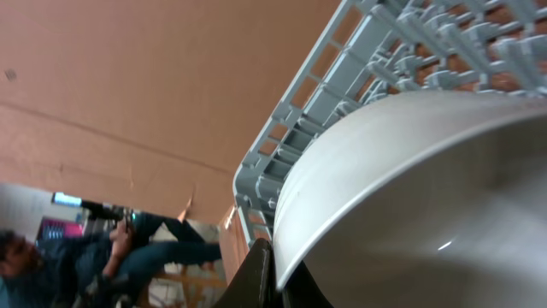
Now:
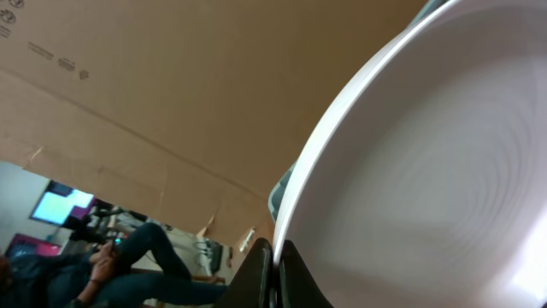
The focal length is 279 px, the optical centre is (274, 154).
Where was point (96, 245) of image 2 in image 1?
[115, 222]
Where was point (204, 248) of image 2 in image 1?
hidden
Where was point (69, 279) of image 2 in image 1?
[92, 256]
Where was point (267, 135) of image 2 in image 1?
[231, 112]
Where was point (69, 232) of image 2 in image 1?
[88, 212]
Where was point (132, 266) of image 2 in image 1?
[150, 238]
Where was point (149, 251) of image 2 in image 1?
[163, 223]
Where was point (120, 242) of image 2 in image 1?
[134, 217]
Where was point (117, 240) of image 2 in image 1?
[133, 216]
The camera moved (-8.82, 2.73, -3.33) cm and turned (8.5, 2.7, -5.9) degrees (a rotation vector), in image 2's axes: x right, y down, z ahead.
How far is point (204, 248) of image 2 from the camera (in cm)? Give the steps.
Match in image 1: hidden, so can't triangulate
Estimated depth ≈ 250.4 cm
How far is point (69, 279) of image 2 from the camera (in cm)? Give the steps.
Match in image 1: (92, 256)
Lens distortion: small
Corrected for the turn = (92, 256) rotated by (-8.5, -2.7, 5.9) degrees = (47, 288)
Disparity in x = 47 - 69 = -22 px
Pixels from centre = 47 - 274 = -227 px
Depth = (focal length × move right - pixels from centre × move ahead) / disparity = (279 × (-8.82) - (-227) × (-3.33)) / (-22) = (-2460.78 - 755.91) / (-22) = -3216.69 / (-22) = 146.2 cm
